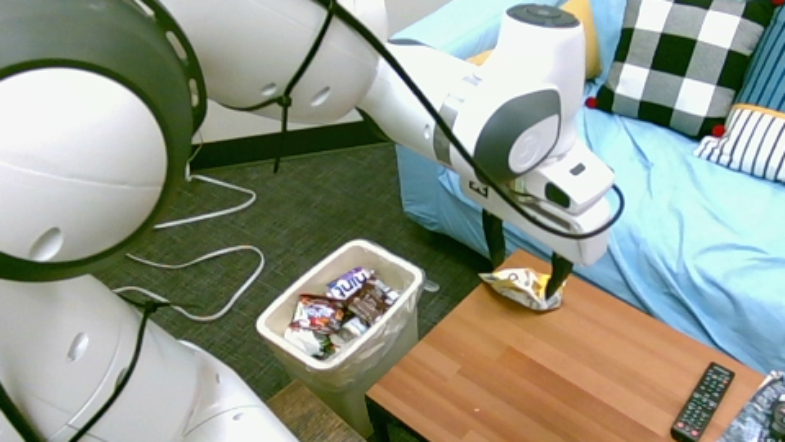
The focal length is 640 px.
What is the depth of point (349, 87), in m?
0.367
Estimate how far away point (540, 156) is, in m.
0.589
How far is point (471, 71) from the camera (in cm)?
56.9
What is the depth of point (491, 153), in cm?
54.7
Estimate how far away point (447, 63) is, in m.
0.580
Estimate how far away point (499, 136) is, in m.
0.541
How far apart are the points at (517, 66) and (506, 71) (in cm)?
1.1
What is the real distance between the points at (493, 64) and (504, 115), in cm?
5.5
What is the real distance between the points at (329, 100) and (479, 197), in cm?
42.0
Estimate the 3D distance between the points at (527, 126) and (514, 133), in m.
0.014
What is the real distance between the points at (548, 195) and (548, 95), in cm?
12.2
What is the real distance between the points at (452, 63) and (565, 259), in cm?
26.3
